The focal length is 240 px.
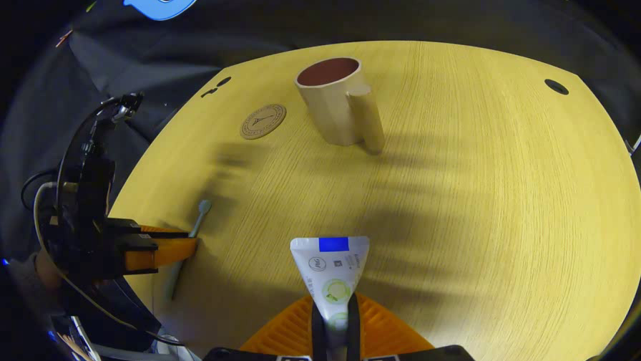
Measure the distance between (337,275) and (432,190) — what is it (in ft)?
0.493

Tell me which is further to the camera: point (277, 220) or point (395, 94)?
point (395, 94)

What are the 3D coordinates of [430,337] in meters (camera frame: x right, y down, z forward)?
(0.092, 0.151, 0.136)

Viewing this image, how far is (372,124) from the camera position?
21.4 cm

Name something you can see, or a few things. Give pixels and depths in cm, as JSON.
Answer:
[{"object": "coaster", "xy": [263, 121], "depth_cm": 38.8}, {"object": "desktop", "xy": [504, 230], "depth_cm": 16.4}, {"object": "white toothpaste tube", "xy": [332, 274], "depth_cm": 12.2}]

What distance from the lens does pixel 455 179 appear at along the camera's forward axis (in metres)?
0.213

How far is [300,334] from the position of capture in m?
0.082

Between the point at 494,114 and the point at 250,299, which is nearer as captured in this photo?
the point at 250,299

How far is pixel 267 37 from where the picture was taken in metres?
0.551

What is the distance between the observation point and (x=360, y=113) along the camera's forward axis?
205 mm

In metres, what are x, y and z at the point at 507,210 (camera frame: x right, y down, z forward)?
(0.186, 0.030, 0.173)

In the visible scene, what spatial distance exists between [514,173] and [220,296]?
0.375 m

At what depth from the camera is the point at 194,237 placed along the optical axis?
0.283m

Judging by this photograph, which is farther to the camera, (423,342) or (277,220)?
(277,220)

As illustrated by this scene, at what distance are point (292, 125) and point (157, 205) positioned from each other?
0.322 m

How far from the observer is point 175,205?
0.348 metres

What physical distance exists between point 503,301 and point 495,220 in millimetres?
90

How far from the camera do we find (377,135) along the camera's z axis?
0.745 feet
